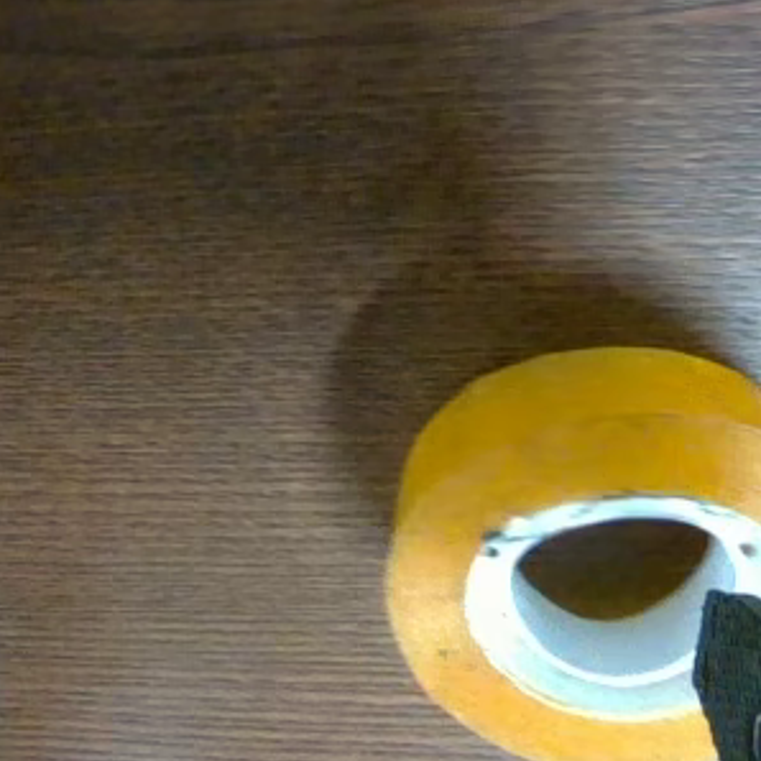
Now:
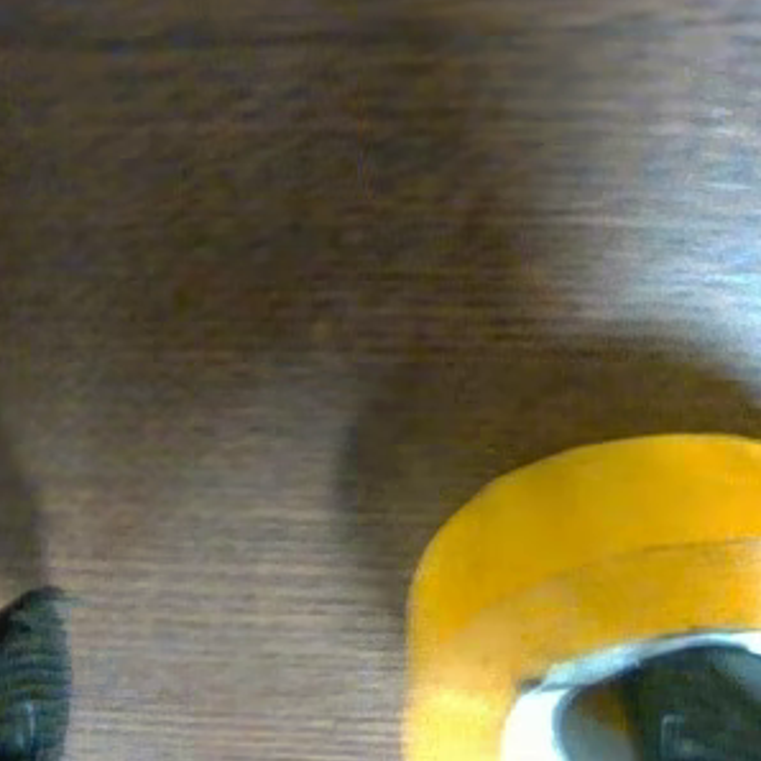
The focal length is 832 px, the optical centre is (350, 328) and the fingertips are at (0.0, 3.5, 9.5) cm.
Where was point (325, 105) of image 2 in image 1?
[332, 94]
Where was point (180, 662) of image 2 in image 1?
[226, 574]
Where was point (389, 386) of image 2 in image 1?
[391, 324]
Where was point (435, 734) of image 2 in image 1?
[413, 577]
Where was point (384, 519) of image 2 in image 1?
[391, 439]
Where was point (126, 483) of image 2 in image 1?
[177, 416]
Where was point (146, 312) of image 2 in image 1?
[194, 269]
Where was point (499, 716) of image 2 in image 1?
[465, 562]
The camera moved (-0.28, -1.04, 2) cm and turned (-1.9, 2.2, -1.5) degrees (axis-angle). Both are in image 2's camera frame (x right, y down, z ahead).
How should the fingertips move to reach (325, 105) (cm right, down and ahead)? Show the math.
Same point in image 1: (332, 94)
Lens distortion: small
Corrected for the turn = (332, 94) rotated by (1.9, -2.2, 1.5) degrees = (306, 63)
Disparity in y = 63 - 105 = -42 px
Pixels from centre = 63 - 328 = -265 px
Depth = (focal length * move down - pixels from centre * move ahead) / disparity = (832 * (-1.04) - (-265) * 2) / (-42) = (-865.28 - (-530)) / (-42) = -335.28 / (-42) = 8.0 cm
Right of the camera = (x - centre x) * depth / focal length = (325 - 350) * 8.0 / 832 = -0.2 cm
Down from the camera = (y - centre y) * depth / focal length = (105 - 328) * 8.0 / 832 = -2.1 cm
Offset = (right, down, depth) - fingertips = (-0.2, -2.1, 8.0) - (0.0, 3.5, 9.5) = (-0.2, -5.6, -1.5) cm
Would the fingertips close on that exact spot? no
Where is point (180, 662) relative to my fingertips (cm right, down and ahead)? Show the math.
Same point in image 1: (226, 574)
Lens distortion: small
Corrected for the turn = (226, 574) rotated by (1.9, -2.2, 1.5) degrees = (188, 542)
Disparity in y = 542 - 662 = -120 px
Pixels from centre = 542 - 328 = 214 px
Depth = (focal length * move down - pixels from centre * move ahead) / disparity = (832 * (-1.04) - 214 * 2) / (-120) = (-865.28 - 428) / (-120) = -1293.28 / (-120) = 10.8 cm
Right of the camera = (x - centre x) * depth / focal length = (180 - 350) * 10.8 / 832 = -2.2 cm
Down from the camera = (y - centre y) * depth / focal length = (662 - 328) * 10.8 / 832 = 4.3 cm
Offset = (right, down, depth) - fingertips = (-2.2, 4.3, 10.8) - (0.0, 3.5, 9.5) = (-2.2, 0.8, 1.3) cm
Would the fingertips close on that exact spot? maybe
